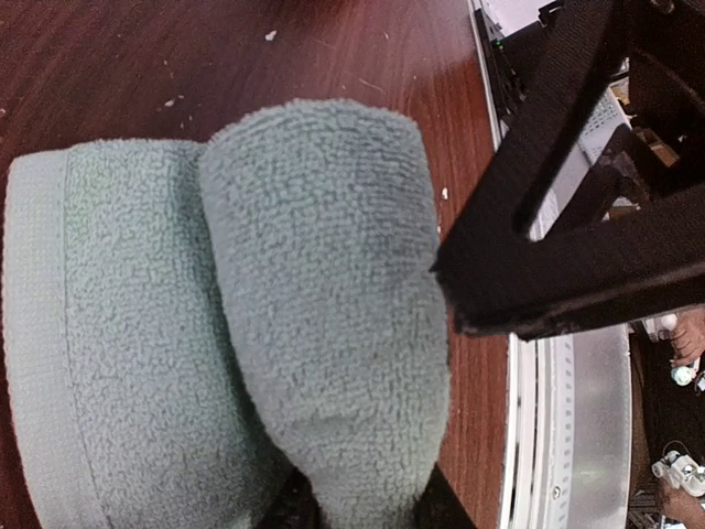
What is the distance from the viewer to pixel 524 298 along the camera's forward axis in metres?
0.052

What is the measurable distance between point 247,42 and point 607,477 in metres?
0.548

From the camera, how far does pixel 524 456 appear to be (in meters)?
0.200

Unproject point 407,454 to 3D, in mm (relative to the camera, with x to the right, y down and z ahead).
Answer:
(9, 35, 67)

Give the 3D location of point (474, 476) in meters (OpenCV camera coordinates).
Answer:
(0.056, 0.100, 0.160)

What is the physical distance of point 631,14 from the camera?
0.043 meters

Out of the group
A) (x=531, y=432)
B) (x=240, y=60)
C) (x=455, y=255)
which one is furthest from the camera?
(x=531, y=432)

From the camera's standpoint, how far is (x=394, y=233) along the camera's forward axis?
0.222ft

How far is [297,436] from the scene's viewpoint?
0.067m

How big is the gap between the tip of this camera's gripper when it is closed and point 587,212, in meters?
0.101

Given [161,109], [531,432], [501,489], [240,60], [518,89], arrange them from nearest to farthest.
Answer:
1. [161,109]
2. [240,60]
3. [501,489]
4. [531,432]
5. [518,89]

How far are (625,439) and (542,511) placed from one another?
0.408 m

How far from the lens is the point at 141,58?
0.296ft

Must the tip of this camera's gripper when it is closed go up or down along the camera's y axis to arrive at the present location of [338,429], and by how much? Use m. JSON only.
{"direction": "up", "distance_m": 0.024}

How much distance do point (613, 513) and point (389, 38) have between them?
621 mm

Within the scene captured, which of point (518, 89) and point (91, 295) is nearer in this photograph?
point (91, 295)

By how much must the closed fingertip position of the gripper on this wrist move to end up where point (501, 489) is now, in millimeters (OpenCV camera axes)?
(79, 69, 84)

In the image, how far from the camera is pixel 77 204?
0.064 meters

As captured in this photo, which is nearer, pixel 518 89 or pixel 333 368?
pixel 333 368

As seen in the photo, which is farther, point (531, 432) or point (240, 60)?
point (531, 432)

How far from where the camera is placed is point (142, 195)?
0.239 feet

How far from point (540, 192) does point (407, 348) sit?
0.037 metres

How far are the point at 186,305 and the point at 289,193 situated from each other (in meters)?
0.038

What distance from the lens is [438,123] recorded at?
0.208m

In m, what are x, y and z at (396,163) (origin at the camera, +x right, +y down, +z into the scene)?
(0.007, -0.022, 0.069)

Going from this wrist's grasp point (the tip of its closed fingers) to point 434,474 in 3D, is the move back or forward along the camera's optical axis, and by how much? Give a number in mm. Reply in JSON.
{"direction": "back", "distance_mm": 17}

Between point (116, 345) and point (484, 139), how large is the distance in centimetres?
26.2
